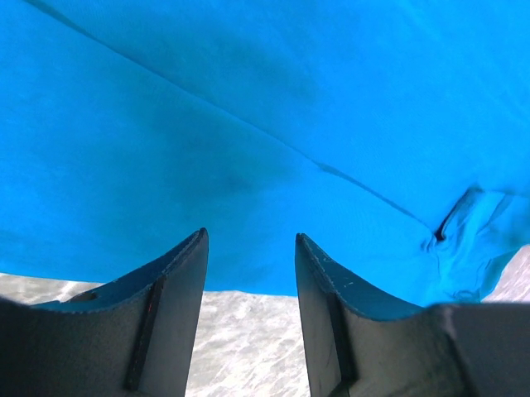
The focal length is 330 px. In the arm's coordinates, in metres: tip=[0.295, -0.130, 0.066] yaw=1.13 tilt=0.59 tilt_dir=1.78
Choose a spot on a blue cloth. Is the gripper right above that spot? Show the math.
Blue cloth: pixel (361, 126)
Spot straight below the gripper: (210, 187)
Gap right in the image ≈ 0.107 m
Gap up in the image ≈ 0.023 m
Image right, in the arm's axes = (cos(yaw), sin(yaw)) = (cos(1.13), sin(1.13)) = (0.427, 0.904)
Image up, in the arm's axes = (-sin(yaw), cos(yaw)) = (-0.904, 0.427)
Move = gap right * image right + gap up * image up = 0.107 * (0.427, 0.904) + 0.023 * (-0.904, 0.427) = (0.025, 0.107) m
Goal = tip + move = (0.295, -0.130) + (0.025, 0.107) = (0.320, -0.023) m
Length of the move = sqrt(0.025^2 + 0.107^2) = 0.110 m
Lined up (within 0.02 m)? 0.110 >= 0.02, so no
